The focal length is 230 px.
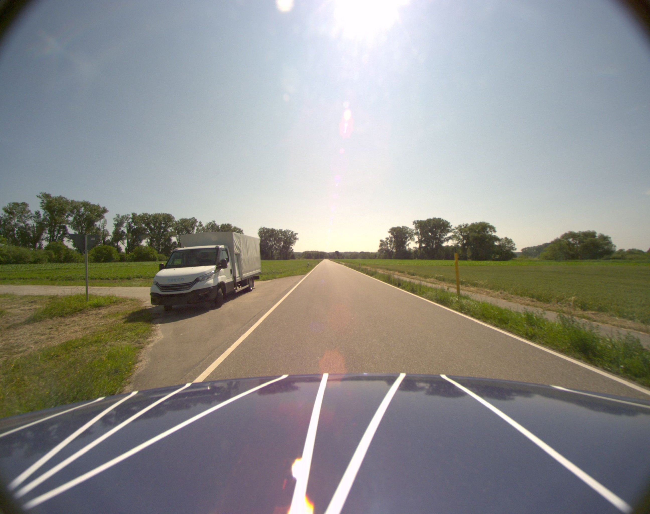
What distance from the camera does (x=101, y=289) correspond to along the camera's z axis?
609 inches

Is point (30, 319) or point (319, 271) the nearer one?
point (30, 319)

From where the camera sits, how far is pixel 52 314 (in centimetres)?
728

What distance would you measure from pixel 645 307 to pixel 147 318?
17.4 m

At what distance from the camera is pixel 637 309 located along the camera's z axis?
802 cm

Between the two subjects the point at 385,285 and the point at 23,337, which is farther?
the point at 385,285

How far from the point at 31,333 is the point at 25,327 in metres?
0.54

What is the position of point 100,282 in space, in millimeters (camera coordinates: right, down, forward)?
(-20428, 2068, 20634)

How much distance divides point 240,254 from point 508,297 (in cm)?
1289

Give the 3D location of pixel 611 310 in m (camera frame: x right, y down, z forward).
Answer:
(9.56, 1.71, 7.66)

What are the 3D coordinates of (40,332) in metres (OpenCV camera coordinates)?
(-7.68, 1.95, 6.13)

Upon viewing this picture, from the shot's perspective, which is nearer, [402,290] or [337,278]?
[402,290]

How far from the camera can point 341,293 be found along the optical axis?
1054 centimetres

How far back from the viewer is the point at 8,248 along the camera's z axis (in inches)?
2463

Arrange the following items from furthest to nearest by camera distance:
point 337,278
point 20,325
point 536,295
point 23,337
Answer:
point 337,278 → point 536,295 → point 20,325 → point 23,337

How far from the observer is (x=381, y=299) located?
30.3 ft

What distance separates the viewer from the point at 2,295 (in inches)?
530

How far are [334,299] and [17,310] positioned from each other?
1202 cm

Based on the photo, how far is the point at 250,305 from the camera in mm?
8458

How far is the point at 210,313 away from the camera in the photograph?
7.59 m

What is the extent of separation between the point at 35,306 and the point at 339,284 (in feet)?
45.7

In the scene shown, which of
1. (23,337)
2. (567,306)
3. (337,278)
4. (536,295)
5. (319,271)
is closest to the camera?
(23,337)

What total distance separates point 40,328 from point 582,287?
25495 mm
